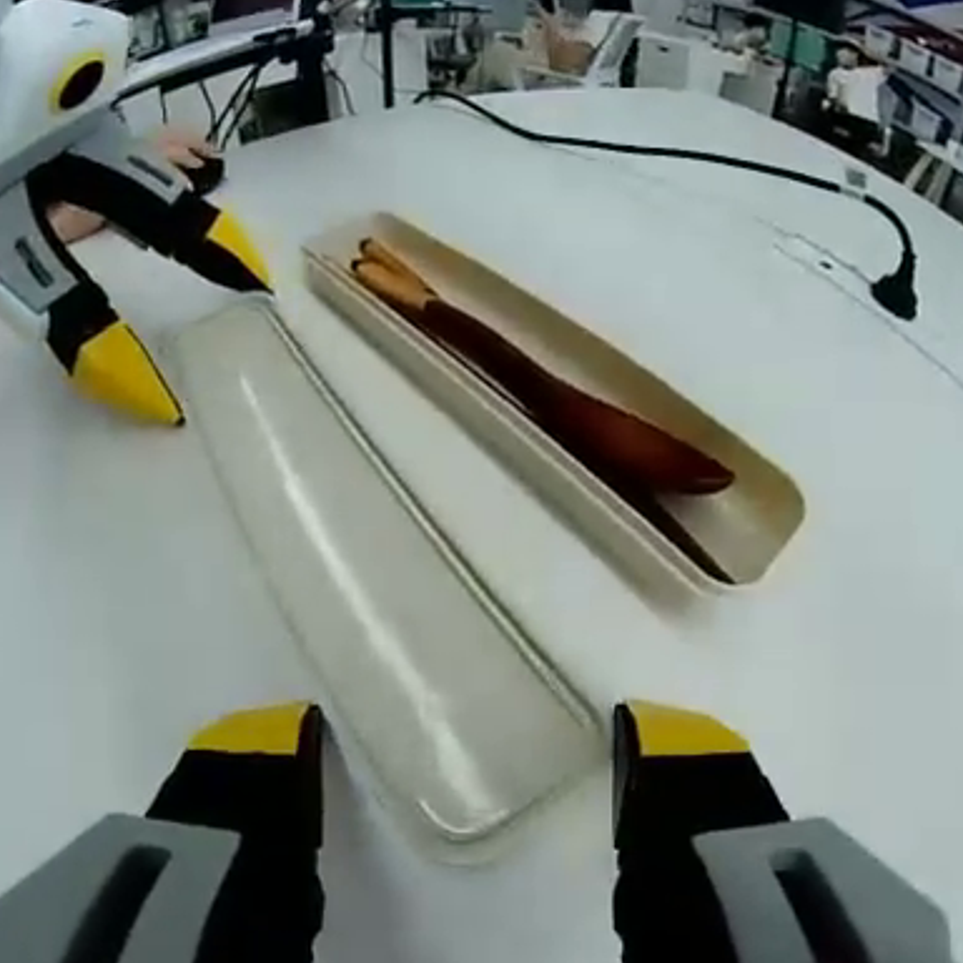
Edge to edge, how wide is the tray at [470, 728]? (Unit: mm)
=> 51 mm.
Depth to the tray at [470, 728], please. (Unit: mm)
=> 120 mm.
